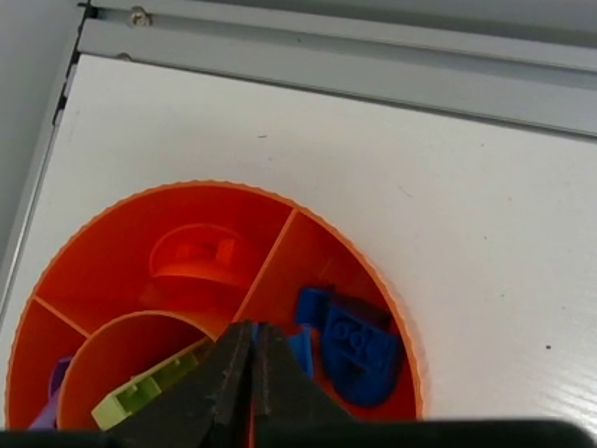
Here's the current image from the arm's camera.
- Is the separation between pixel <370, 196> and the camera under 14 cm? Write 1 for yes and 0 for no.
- 0
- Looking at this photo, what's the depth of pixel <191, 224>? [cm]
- 21.6 cm
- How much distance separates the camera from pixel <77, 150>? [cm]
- 32.2 cm
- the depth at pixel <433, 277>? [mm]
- 255 mm
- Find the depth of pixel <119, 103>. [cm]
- 31.9 cm
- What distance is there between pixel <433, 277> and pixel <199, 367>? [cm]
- 16.7 cm
